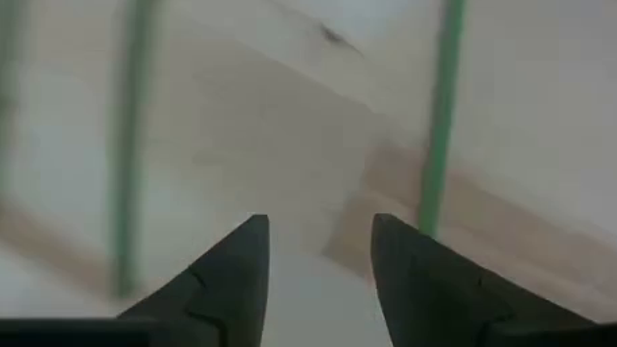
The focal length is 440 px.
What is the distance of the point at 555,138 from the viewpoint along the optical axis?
123 mm

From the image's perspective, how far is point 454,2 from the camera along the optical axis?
0.119 metres

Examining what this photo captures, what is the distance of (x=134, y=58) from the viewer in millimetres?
122

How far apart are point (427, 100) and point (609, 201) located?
0.185 feet

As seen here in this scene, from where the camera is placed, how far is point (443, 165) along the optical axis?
12.4cm

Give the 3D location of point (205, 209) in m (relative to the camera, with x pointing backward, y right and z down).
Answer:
(-0.127, -0.030, 0.011)

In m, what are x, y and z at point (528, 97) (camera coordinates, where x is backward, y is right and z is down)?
(-0.122, 0.059, -0.021)

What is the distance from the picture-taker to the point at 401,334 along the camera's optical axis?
0.295 ft

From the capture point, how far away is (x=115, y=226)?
128mm

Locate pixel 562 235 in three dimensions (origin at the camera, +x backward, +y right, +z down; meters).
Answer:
(-0.126, 0.070, 0.017)

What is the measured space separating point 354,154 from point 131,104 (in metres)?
0.066

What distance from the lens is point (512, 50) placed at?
0.394 feet

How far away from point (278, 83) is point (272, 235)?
0.143 ft

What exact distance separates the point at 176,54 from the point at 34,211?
6.5 cm

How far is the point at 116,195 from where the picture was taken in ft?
0.417

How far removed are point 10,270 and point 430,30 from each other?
0.144 metres

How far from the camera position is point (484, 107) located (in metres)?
0.122

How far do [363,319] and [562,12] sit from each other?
10.0 centimetres
